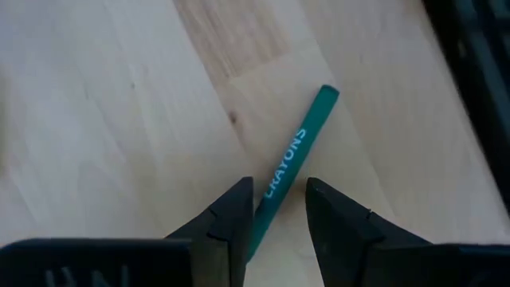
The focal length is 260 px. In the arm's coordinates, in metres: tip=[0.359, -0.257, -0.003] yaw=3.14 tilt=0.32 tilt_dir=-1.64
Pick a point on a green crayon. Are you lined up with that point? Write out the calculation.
Green crayon: at (296, 155)
Going straight down, the gripper lands at: (281, 191)
Gap right in the image ≈ 0.006 m
Gap up in the image ≈ 0.015 m
Image right, in the arm's axes = (cos(yaw), sin(yaw)) = (cos(3.14), sin(3.14)) = (-1.000, 0.002)
Image up, in the arm's axes = (-sin(yaw), cos(yaw)) = (-0.002, -1.000)
Move = gap right × image right + gap up × image up = 0.006 × (-1.000, 0.002) + 0.015 × (-0.002, -1.000) = (-0.006, -0.015) m
New position = tip + move = (0.359, -0.257) + (-0.006, -0.015) = (0.353, -0.272) m
Length of the move = √((-0.006)² + (-0.015)²) = 0.016 m
Lined up (within 0.02 m)? 0.016 < 0.02, so yes
